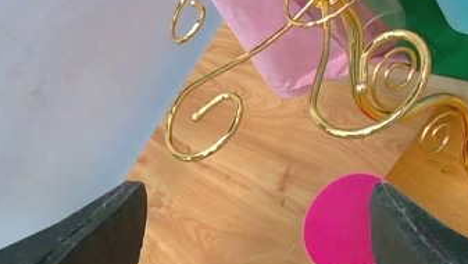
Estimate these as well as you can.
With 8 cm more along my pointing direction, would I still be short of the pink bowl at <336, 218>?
Yes.
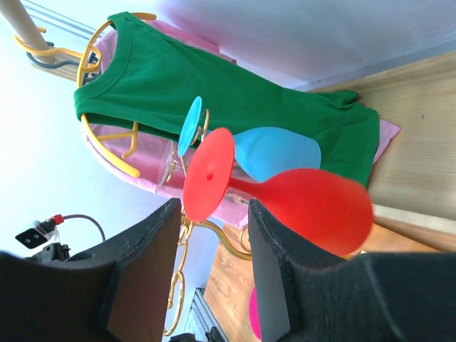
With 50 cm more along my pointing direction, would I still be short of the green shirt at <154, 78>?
No.
